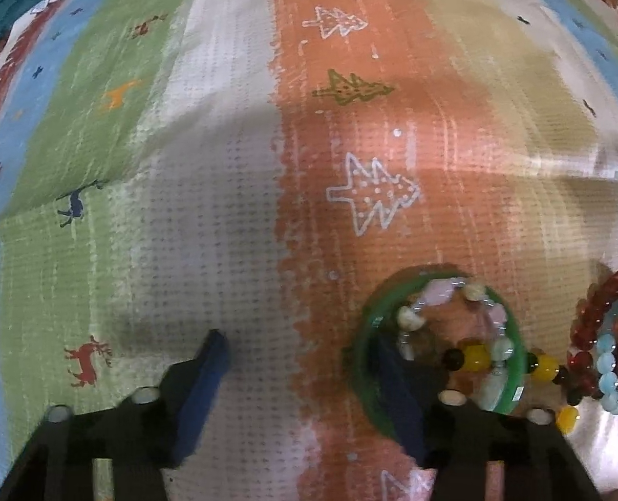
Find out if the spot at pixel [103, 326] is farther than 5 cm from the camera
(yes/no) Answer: Yes.
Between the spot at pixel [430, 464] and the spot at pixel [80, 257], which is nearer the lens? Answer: The spot at pixel [430, 464] is nearer.
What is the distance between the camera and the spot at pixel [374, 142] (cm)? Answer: Maybe 14.0 cm.
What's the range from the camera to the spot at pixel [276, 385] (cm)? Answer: About 11.0 cm.
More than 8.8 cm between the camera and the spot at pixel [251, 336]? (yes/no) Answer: Yes.
